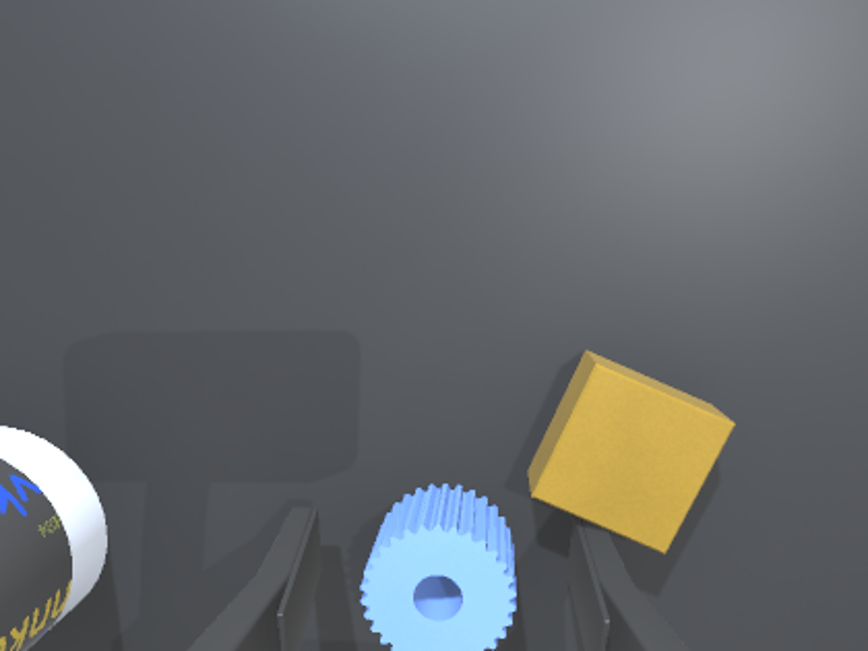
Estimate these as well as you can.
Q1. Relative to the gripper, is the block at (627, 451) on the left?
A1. no

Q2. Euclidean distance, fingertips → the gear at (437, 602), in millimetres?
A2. Close to 14 millimetres.

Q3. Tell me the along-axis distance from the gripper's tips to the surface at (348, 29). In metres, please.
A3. Looks like 0.035 metres.

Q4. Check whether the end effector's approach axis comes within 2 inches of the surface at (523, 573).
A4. yes

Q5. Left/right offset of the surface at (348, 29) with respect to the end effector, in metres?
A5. 0.023 metres to the left, approximately.

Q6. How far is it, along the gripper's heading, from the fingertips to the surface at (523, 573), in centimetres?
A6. Something like 0.6 centimetres.

